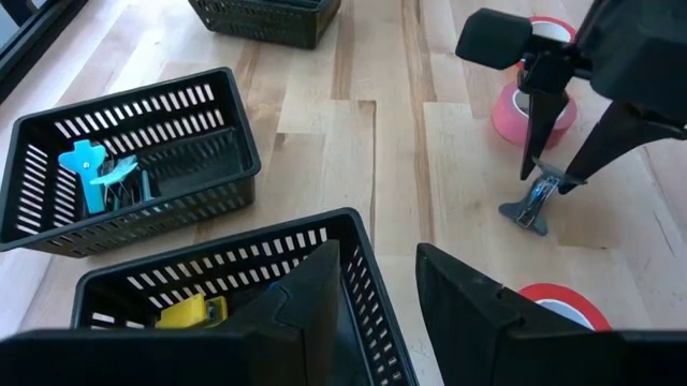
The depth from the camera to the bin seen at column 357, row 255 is 19.9 centimeters.
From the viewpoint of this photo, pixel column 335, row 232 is 21.1 centimeters away.
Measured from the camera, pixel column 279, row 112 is 32.1 centimeters away.
